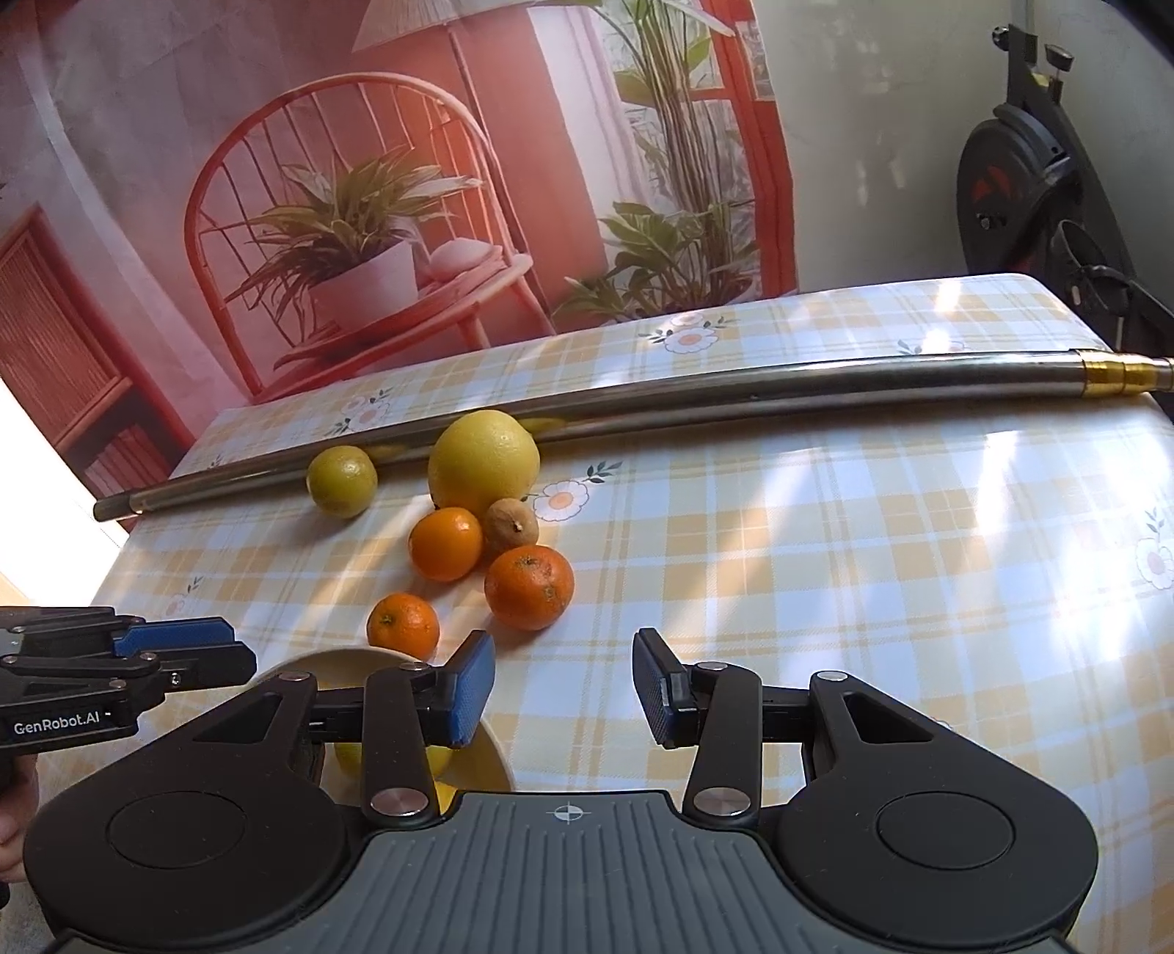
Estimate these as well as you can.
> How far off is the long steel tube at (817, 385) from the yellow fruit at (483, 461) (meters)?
Approx. 0.179m
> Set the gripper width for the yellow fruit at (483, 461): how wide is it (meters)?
Approx. 0.060m
